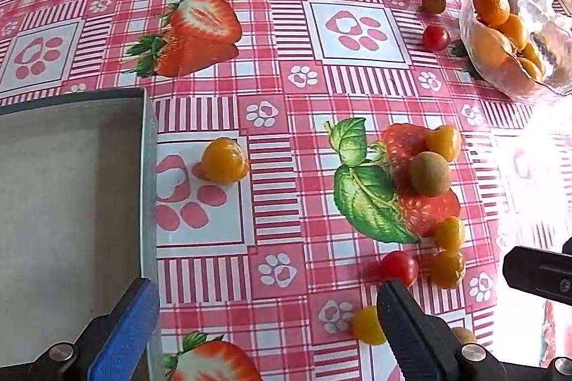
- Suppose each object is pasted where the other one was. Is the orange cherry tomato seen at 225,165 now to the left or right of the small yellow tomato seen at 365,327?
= right
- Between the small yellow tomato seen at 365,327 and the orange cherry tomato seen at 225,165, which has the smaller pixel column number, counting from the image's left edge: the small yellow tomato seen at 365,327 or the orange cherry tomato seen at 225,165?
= the orange cherry tomato
